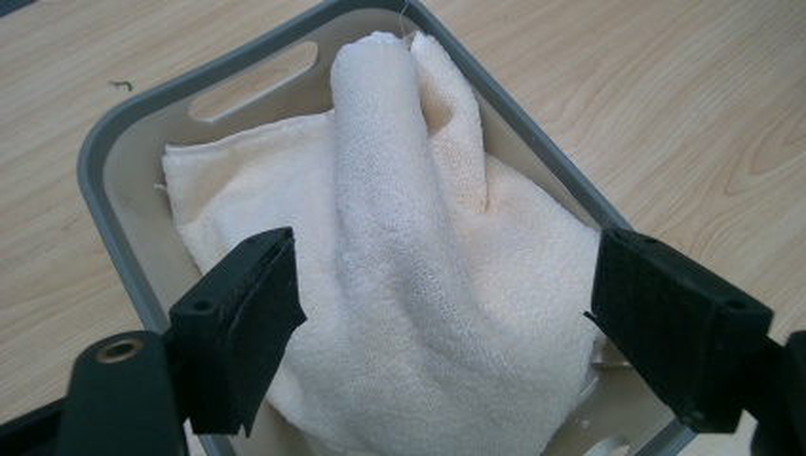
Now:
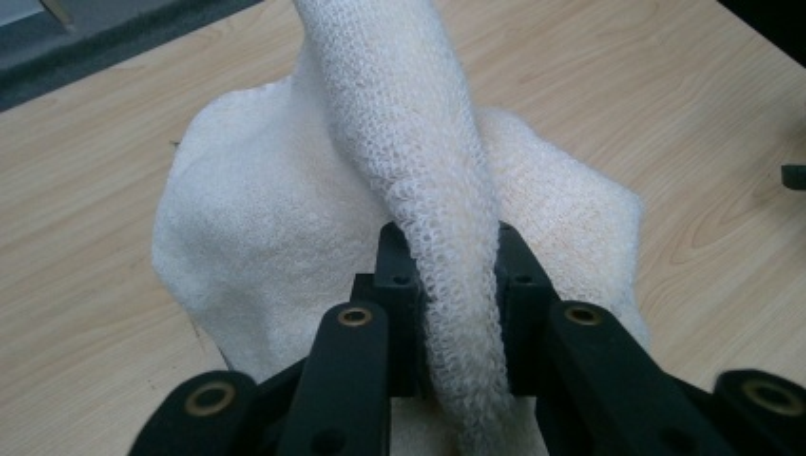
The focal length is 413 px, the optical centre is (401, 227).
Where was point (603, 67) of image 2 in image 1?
out of view
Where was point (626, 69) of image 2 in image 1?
out of view
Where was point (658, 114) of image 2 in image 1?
[698, 21]
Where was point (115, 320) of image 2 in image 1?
[43, 292]
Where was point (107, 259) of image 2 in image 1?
[34, 221]
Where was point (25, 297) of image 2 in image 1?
out of view
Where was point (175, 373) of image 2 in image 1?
hidden
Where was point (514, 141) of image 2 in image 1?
moved
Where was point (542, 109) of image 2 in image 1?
[556, 22]
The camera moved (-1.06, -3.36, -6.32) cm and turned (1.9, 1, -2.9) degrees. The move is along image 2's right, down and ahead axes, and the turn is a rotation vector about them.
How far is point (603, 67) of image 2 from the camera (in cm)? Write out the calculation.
Same point in image 1: out of view, so can't triangulate
Depth ~ 43.0 cm
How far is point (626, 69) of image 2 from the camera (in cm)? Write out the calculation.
Same point in image 1: out of view, so can't triangulate
Depth ~ 43.1 cm
